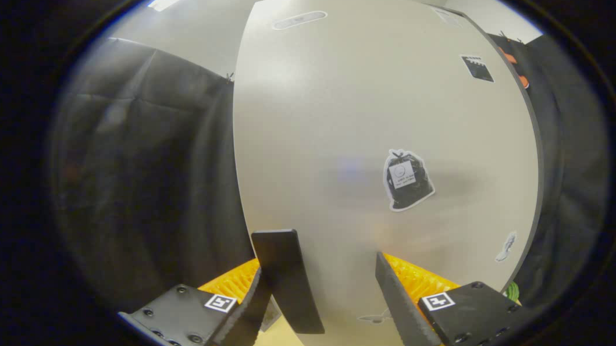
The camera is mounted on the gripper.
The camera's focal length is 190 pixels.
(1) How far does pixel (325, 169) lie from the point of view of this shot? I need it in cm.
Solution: 13.5 cm
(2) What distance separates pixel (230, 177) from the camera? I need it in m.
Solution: 0.849 m
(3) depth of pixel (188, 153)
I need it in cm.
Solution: 67.9 cm
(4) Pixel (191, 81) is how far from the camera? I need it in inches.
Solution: 25.1 in
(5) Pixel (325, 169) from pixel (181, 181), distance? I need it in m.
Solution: 0.738 m
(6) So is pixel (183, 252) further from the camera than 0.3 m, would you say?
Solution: Yes
